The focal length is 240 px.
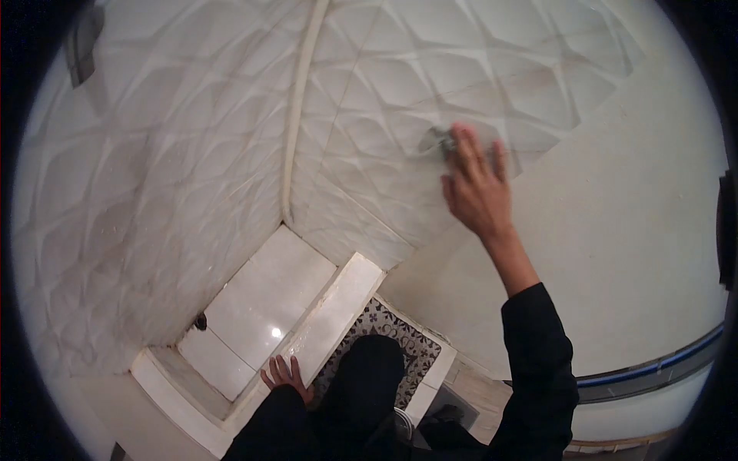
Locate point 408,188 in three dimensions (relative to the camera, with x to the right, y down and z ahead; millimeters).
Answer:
(67, -78, 439)

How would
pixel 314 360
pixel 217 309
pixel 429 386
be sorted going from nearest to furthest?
pixel 314 360 < pixel 217 309 < pixel 429 386

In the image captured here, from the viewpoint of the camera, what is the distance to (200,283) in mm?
525

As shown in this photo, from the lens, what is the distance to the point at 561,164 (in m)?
0.25

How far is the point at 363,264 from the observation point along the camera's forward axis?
69.2 centimetres

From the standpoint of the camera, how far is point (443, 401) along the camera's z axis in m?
0.82

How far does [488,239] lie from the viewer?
318 millimetres

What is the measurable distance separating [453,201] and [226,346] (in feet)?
2.53

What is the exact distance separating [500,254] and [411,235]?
9.63 inches

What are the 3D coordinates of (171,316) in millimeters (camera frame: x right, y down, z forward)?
(-535, 229, 425)

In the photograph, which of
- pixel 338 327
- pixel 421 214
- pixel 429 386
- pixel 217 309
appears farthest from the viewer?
pixel 429 386

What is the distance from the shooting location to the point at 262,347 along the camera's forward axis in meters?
0.64

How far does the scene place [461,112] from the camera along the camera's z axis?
0.28 m

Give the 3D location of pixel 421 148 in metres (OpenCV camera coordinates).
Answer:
(0.073, -0.123, 0.337)

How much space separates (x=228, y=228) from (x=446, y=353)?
0.90m

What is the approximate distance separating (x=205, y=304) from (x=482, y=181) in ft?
2.74

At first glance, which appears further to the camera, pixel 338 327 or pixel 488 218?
pixel 338 327

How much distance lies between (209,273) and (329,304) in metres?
0.36

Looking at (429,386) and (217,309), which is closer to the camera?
(217,309)

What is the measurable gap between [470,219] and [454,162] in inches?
3.43

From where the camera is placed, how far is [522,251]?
0.29 meters

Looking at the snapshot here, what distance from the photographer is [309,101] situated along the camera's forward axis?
39.6 centimetres

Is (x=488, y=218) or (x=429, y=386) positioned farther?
(x=429, y=386)
